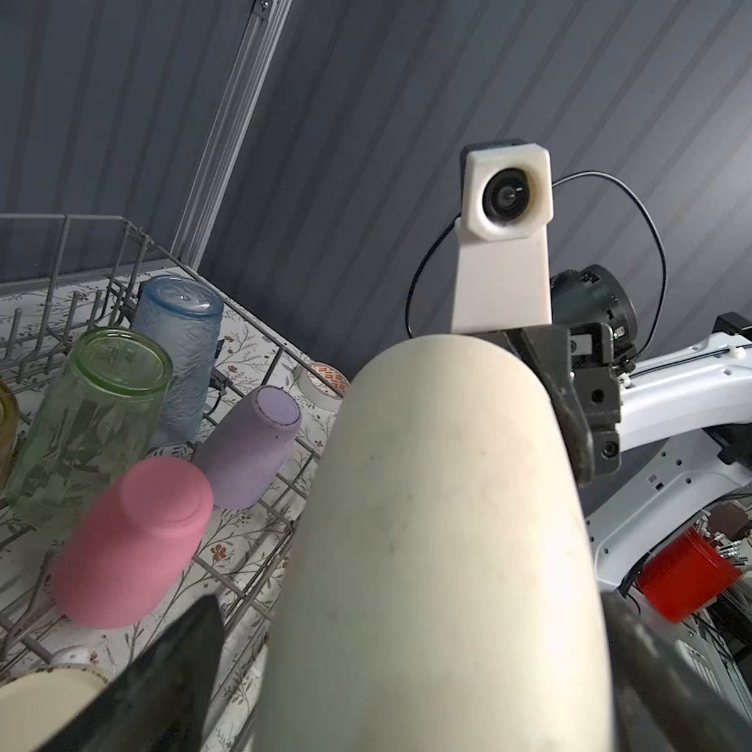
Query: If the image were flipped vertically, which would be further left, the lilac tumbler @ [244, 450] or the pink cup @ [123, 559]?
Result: The pink cup.
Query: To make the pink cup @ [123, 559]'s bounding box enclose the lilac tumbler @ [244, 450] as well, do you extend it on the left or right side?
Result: Right.
